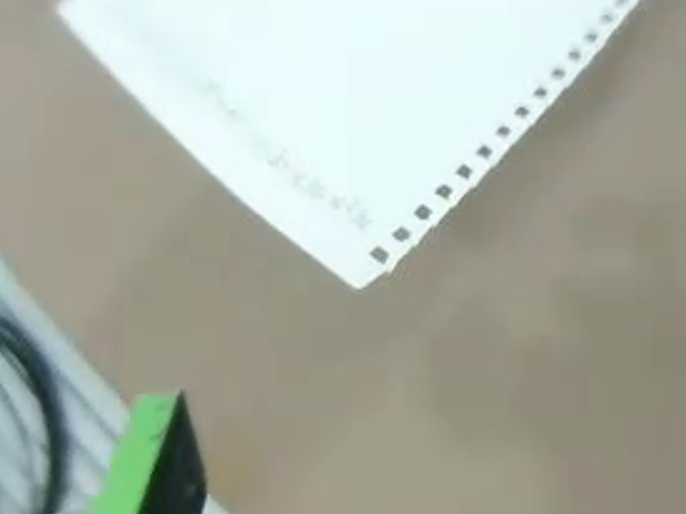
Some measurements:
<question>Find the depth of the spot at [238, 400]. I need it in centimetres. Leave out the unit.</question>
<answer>47.2</answer>
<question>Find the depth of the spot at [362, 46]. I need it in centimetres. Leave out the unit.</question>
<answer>27.5</answer>
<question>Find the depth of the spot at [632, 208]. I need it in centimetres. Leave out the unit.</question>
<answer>40.8</answer>
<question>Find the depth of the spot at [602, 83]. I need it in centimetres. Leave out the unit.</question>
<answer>41.5</answer>
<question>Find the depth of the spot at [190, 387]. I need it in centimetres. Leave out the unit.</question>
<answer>48.2</answer>
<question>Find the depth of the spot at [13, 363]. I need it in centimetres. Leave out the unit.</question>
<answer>69.3</answer>
